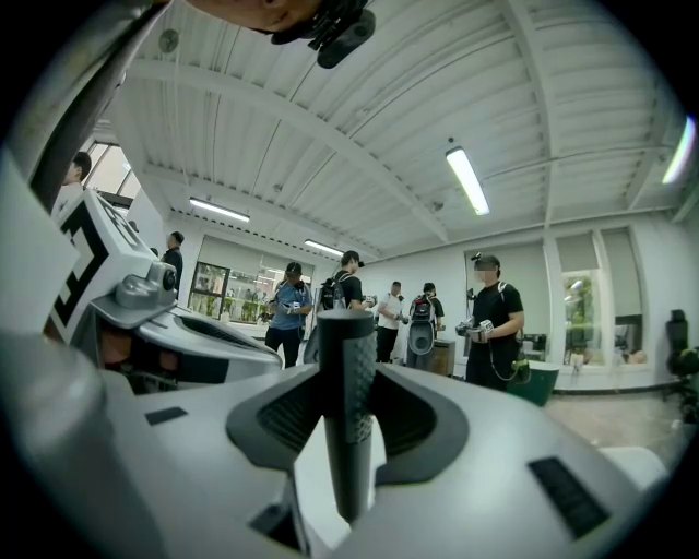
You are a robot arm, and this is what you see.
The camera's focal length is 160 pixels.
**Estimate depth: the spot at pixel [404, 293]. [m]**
3.862m

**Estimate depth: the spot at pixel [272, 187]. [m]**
2.276m

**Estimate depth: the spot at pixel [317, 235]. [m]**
3.908m

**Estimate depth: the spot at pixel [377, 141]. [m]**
1.452m

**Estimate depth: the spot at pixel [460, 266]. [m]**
2.999m

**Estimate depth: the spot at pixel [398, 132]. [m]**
1.313m

